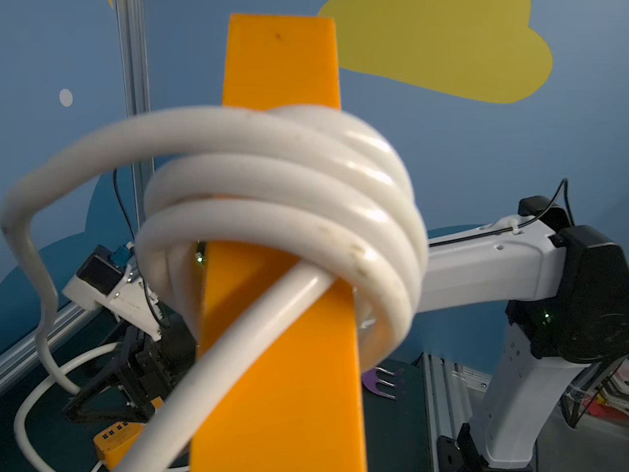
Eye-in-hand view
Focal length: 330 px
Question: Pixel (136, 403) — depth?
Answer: Close to 252 mm.

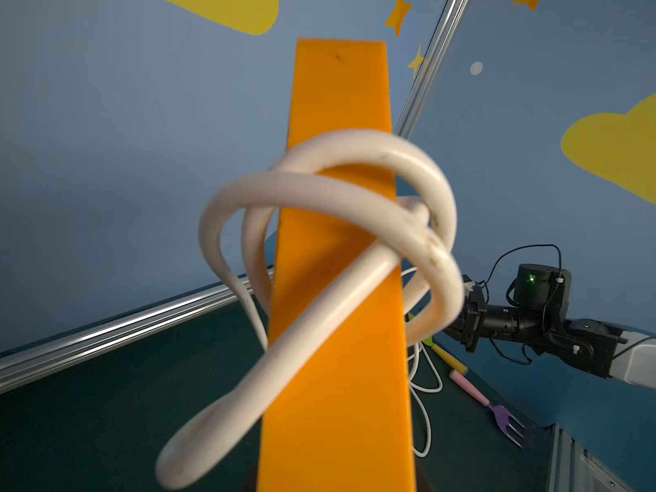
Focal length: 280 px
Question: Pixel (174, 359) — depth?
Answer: Close to 485 mm.

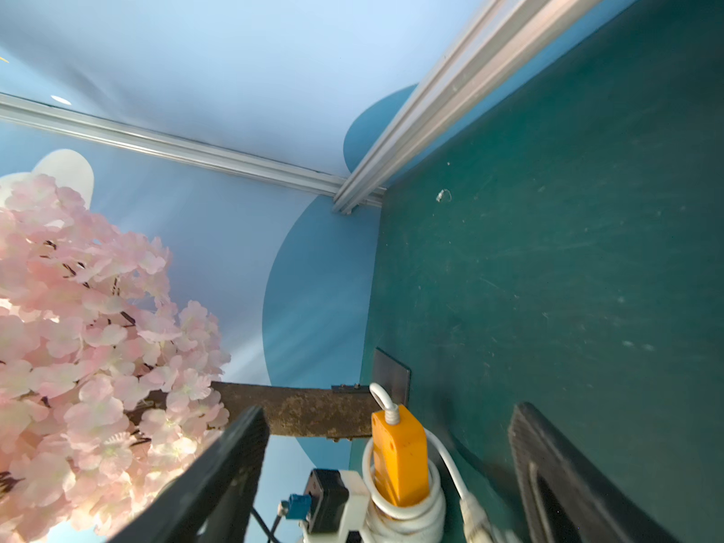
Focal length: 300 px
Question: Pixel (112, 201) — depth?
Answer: Close to 564 mm.

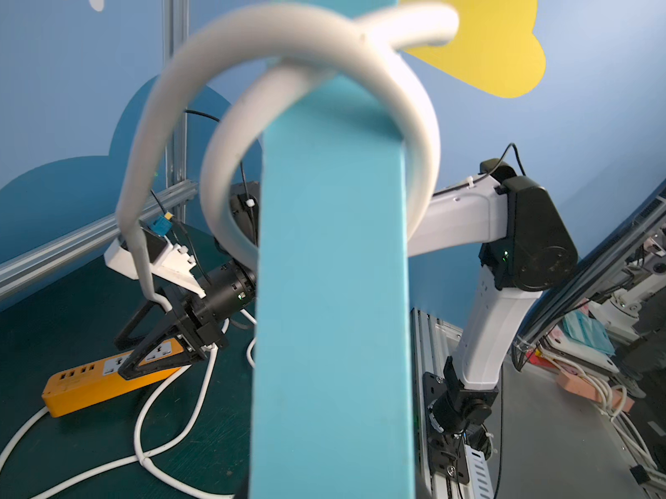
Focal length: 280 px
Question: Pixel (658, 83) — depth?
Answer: Close to 501 mm.

